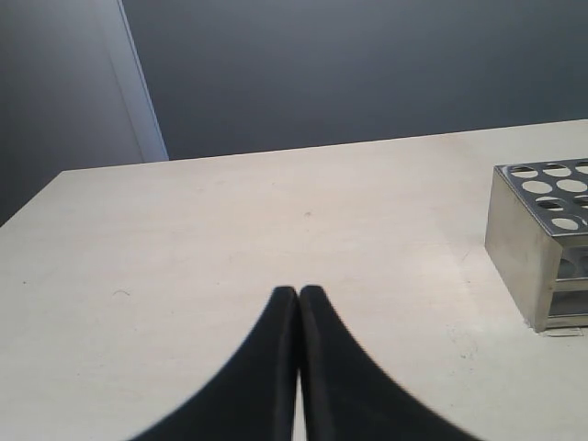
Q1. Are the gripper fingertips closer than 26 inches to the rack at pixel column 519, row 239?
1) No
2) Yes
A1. 2

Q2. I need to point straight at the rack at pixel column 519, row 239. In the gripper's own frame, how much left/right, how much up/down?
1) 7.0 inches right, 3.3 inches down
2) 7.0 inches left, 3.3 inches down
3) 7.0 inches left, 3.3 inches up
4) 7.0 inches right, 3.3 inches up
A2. 1

